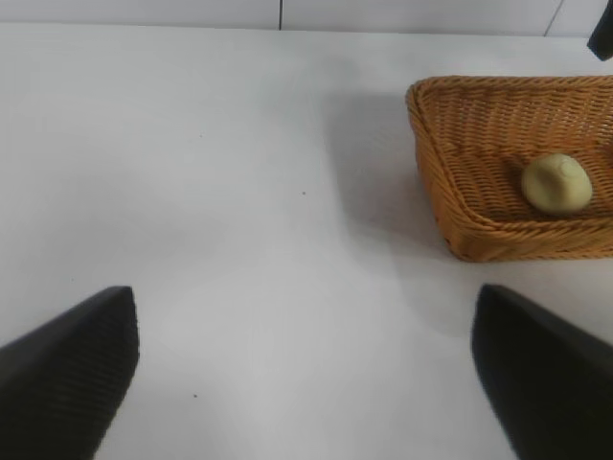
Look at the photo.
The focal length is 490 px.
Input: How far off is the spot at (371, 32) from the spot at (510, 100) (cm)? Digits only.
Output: 27.0
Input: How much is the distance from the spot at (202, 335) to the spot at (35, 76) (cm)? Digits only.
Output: 38.5
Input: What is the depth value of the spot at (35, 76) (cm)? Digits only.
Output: 56.8
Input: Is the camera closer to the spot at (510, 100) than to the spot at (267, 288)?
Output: No
